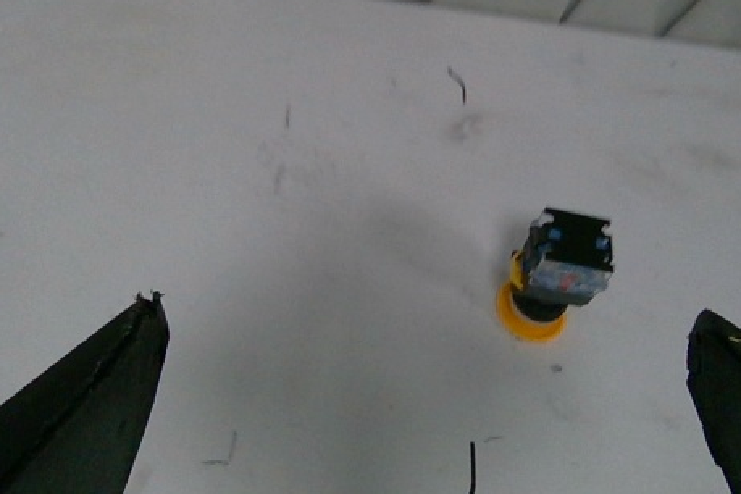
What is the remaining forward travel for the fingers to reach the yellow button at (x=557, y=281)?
I'd say 15.2 centimeters.
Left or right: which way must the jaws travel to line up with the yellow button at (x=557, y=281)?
Going by the photo, right.
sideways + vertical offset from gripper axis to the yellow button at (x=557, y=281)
It's 8.2 centimeters right and 12.3 centimeters down.
